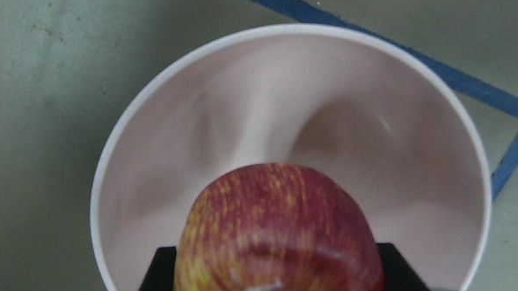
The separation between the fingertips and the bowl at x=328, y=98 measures 8.9 cm.
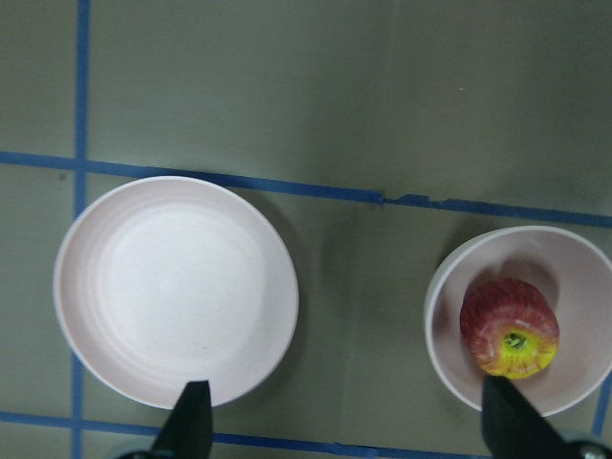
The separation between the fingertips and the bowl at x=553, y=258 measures 29.7 cm.
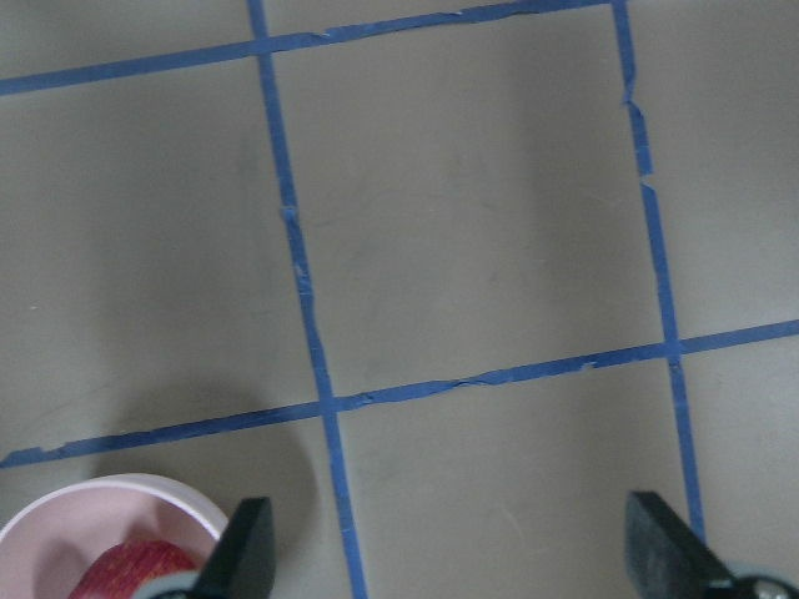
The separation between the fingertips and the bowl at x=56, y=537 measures 33.9 cm.
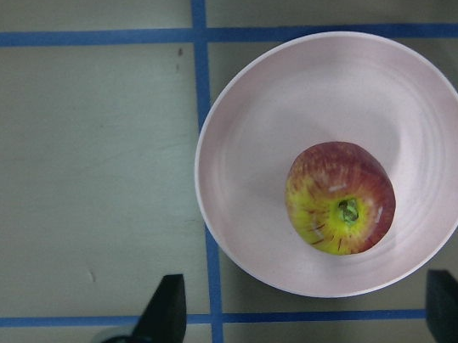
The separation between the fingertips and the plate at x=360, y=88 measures 16.4 cm.
